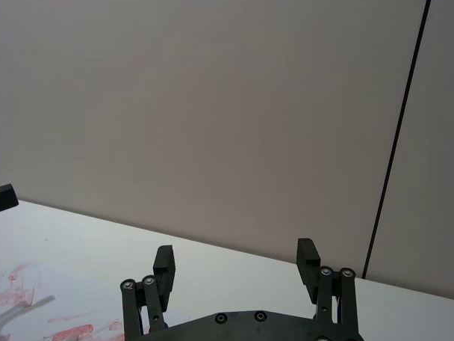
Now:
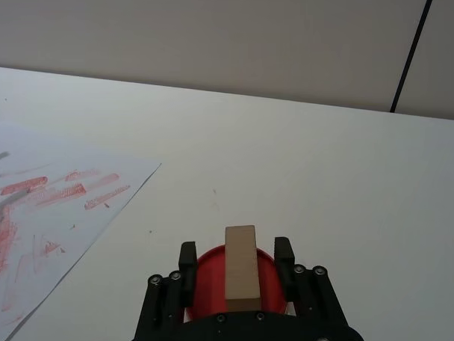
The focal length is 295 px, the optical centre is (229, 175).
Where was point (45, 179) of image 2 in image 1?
[90, 326]
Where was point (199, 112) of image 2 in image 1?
[215, 267]
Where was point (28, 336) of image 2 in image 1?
out of view
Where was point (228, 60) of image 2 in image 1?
[237, 224]
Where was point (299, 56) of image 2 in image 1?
[292, 228]
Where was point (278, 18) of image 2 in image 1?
[278, 202]
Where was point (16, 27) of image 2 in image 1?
[66, 179]
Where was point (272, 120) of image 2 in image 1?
[274, 279]
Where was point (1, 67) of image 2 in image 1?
[38, 204]
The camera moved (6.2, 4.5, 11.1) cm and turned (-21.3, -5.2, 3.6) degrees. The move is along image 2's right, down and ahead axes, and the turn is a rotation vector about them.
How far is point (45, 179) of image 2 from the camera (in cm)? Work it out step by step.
Same point in image 1: (90, 326)
Lens distortion: small
Corrected for the turn = (90, 326) rotated by (21.3, 5.2, -3.6) degrees = (140, 209)
Shift in x = 140 − 45 = 95 px
Pixels from centre = 140 − 229 = -89 px
Depth = (focal length × move right − pixels from centre × move ahead) / shift = (295 × 6.2 − (-89) × 11.1) / 95 = (1829 − (-987.9)) / 95 = 2816.9 / 95 = 29.7 cm
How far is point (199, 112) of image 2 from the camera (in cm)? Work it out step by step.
Same point in image 1: (215, 267)
Lens distortion: small
Corrected for the turn = (215, 267) rotated by (21.3, 5.2, -3.6) degrees = (244, 154)
Shift in x = 244 − 199 = 45 px
Pixels from centre = 244 − 229 = 15 px
Depth = (focal length × move right − pixels from centre × move ahead) / shift = (295 × 6.2 − 15 × 11.1) / 45 = (1829 − 166.5) / 45 = 1662.5 / 45 = 36.9 cm
